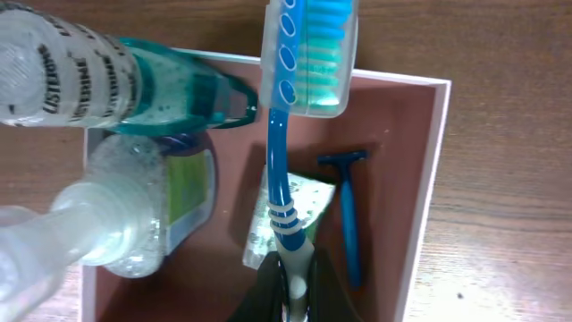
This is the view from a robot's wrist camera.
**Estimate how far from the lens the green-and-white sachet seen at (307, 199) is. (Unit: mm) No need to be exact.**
approx. 217 millimetres

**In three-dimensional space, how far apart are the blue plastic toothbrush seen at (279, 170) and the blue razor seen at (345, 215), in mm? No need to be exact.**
approx. 163 millimetres

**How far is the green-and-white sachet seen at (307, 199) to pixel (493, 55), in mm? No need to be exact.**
approx. 186 millimetres

